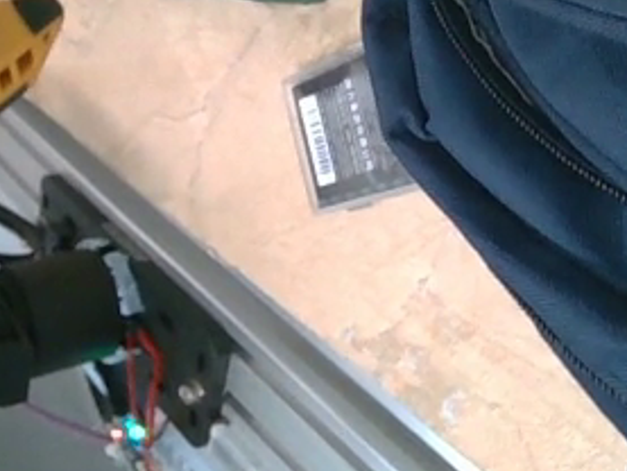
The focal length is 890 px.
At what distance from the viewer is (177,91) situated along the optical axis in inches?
16.91

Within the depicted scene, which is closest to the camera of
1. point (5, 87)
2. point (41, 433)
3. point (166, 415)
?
point (5, 87)

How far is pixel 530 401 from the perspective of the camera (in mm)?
297

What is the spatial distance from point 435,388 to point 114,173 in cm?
24.9

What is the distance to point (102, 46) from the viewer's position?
481 mm

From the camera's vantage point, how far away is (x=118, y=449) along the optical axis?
525 millimetres

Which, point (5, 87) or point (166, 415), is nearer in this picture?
point (5, 87)

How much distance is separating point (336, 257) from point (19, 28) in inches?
6.33

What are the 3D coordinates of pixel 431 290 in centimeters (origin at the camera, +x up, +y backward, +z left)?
(-2.0, -32.3, -4.2)

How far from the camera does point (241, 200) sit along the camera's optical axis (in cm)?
40.5

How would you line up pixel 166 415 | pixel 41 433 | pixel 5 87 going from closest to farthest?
pixel 5 87 < pixel 166 415 < pixel 41 433

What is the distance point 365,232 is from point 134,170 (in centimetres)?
18.3

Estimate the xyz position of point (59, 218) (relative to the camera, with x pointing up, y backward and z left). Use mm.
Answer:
(11, -545, 157)

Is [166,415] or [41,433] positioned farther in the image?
[41,433]

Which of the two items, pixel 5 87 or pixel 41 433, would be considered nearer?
pixel 5 87

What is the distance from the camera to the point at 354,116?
32.0 centimetres

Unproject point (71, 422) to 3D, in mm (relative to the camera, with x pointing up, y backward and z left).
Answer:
(-127, -613, 166)

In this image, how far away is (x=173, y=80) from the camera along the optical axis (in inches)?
16.98

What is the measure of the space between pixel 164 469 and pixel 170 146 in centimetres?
19.1

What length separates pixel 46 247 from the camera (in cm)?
54.6

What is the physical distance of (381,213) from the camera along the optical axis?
0.335 meters

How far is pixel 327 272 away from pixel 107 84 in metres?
0.197
